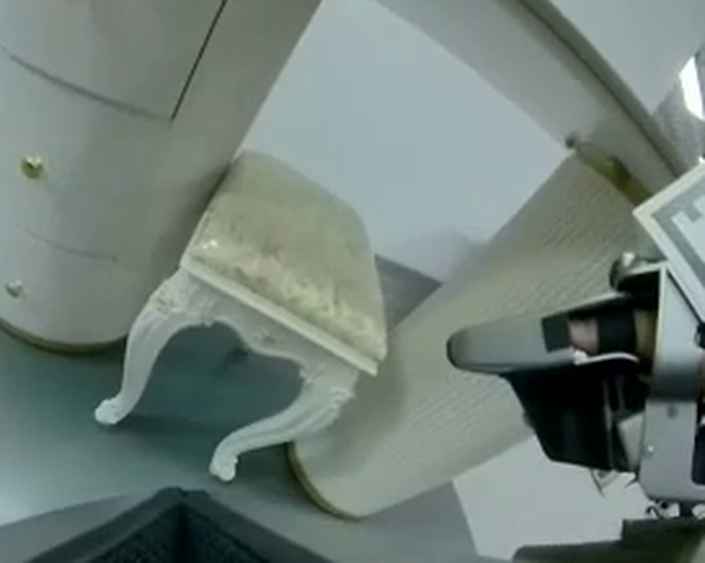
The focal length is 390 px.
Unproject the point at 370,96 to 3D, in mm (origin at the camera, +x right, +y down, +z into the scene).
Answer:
(80, -548, 1183)

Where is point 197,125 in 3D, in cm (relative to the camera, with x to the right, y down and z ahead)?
(-16.0, -18.0, 40.0)

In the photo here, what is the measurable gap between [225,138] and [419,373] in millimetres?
427

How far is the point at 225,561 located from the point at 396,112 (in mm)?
1332

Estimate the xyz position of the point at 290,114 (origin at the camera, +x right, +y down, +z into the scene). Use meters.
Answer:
(-0.154, -0.488, 1.115)

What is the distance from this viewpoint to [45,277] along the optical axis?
42.5cm

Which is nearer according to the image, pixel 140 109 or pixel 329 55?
pixel 140 109

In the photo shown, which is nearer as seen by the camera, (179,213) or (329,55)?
(179,213)

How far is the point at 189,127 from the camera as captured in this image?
39.5 centimetres

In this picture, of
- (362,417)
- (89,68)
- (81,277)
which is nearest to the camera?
(89,68)

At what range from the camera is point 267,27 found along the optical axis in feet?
1.227

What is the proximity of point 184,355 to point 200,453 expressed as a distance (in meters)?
0.212

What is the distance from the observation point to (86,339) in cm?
54.0

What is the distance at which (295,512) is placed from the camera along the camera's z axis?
2.168ft

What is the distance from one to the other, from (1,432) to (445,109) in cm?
147.2

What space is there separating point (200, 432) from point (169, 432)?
6.3 cm

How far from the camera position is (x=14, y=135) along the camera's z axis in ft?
1.033

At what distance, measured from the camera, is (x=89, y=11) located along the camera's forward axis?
260 millimetres

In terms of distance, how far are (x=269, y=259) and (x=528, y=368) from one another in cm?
25.9

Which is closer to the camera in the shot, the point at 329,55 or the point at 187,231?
the point at 187,231

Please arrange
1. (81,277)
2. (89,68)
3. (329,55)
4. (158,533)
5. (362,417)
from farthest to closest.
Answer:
1. (329,55)
2. (362,417)
3. (81,277)
4. (89,68)
5. (158,533)

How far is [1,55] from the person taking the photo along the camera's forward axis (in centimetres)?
27.5

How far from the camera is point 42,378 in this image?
48.4cm
